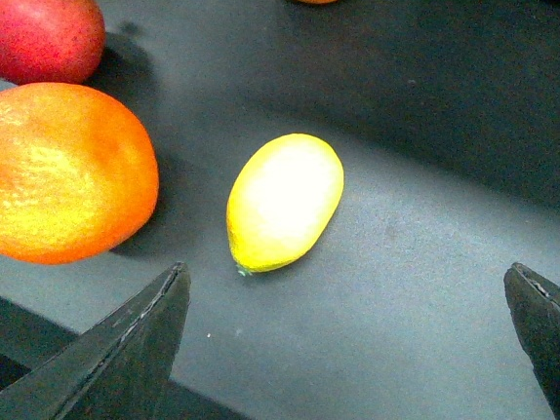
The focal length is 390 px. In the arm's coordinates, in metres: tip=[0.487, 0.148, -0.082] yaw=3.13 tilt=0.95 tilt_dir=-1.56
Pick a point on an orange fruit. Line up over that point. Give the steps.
Orange fruit: at (68, 171)
Where the gripper would land: (328, 325)
Offset right in the picture ≈ -0.120 m
Offset up in the picture ≈ 0.058 m
Picture right, in the arm's axes = (cos(yaw), sin(yaw)) = (cos(3.13), sin(3.13)) = (-1.000, 0.012)
Picture up, in the arm's axes = (-sin(yaw), cos(yaw)) = (-0.012, -1.000)
Move = offset right × picture right + offset up × picture up = -0.120 × (-1.000, 0.012) + 0.058 × (-0.012, -1.000) = (0.119, -0.059) m
New position = tip + move = (0.487, 0.148) + (0.119, -0.059) = (0.606, 0.089) m
Length of the move = √(0.119² + (-0.059)²) = 0.133 m
Already lined up (within 0.02 m)? 0.133 ≥ 0.02, so no
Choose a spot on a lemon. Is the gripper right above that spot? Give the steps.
Lemon: at (284, 203)
Where the gripper would land: (328, 325)
Offset right in the picture ≈ -0.024 m
Offset up in the picture ≈ 0.056 m
Picture right, in the arm's axes = (cos(yaw), sin(yaw)) = (cos(3.13), sin(3.13)) = (-1.000, 0.012)
Picture up, in the arm's axes = (-sin(yaw), cos(yaw)) = (-0.012, -1.000)
Move = offset right × picture right + offset up × picture up = -0.024 × (-1.000, 0.012) + 0.056 × (-0.012, -1.000) = (0.023, -0.056) m
New position = tip + move = (0.487, 0.148) + (0.023, -0.056) = (0.510, 0.092) m
Length of the move = √(0.023² + (-0.056)²) = 0.061 m
Lined up (within 0.02 m)? 0.061 ≥ 0.02, so no
